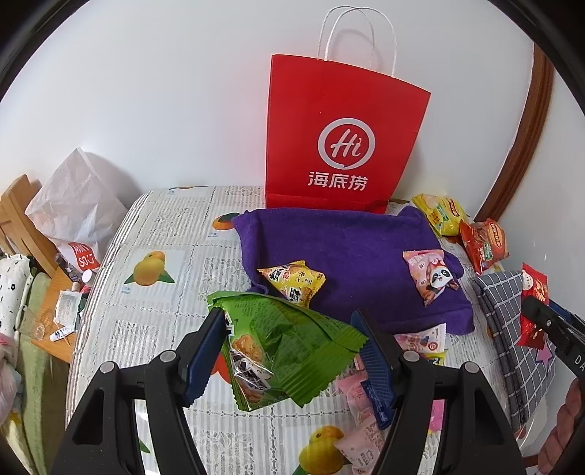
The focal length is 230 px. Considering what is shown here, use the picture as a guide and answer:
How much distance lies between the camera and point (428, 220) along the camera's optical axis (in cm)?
40.4

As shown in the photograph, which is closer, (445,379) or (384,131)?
(445,379)

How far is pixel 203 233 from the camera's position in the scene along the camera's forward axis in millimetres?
357

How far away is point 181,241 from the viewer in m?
0.340

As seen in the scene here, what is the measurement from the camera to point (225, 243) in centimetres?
34.7

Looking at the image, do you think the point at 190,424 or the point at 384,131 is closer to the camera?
the point at 190,424

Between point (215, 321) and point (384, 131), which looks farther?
point (384, 131)

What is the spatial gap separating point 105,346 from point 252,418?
0.702ft

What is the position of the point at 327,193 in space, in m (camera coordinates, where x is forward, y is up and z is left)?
(0.354, 0.098, -0.062)

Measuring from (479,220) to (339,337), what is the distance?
78.1 centimetres

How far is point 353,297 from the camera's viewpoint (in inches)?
11.78

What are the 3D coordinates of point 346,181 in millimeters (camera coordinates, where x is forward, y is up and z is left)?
(335, 114, -90)

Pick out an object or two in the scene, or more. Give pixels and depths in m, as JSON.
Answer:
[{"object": "pink packet", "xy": [431, 278], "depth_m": 0.290}, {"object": "yellow packet", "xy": [294, 281], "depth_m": 0.254}]

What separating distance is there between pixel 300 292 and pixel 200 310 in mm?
132

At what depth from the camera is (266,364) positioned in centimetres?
8.6

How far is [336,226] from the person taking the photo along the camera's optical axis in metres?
0.374

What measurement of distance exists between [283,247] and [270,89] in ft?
0.750

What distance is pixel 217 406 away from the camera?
0.639 ft
